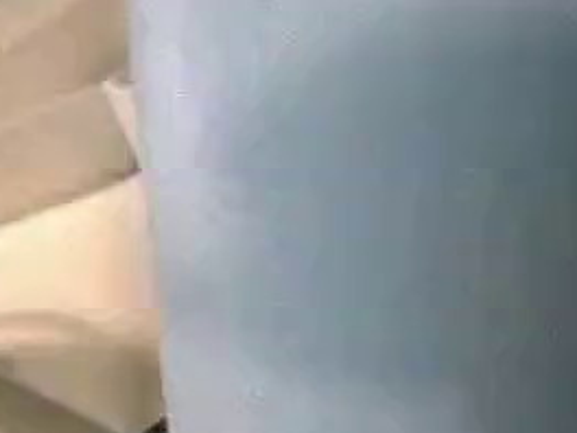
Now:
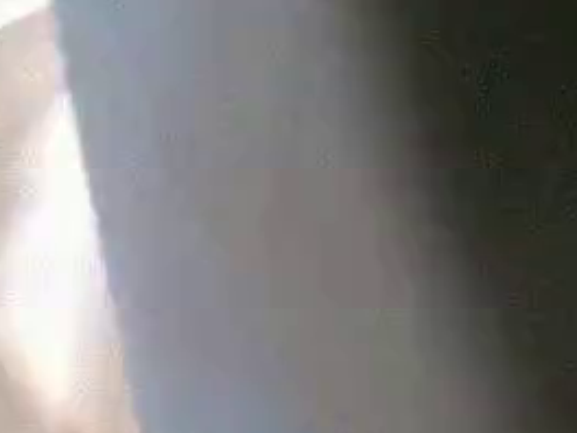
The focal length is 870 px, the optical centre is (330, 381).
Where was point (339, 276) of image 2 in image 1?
out of view
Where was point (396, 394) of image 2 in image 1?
out of view
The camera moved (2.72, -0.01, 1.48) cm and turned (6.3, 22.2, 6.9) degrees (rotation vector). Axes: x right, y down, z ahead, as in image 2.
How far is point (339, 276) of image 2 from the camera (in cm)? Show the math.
Match in image 1: out of view, so can't triangulate
Depth by eye ≈ 4.5 cm
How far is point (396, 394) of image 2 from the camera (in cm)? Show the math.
Match in image 1: out of view, so can't triangulate
Depth by eye ≈ 4.8 cm
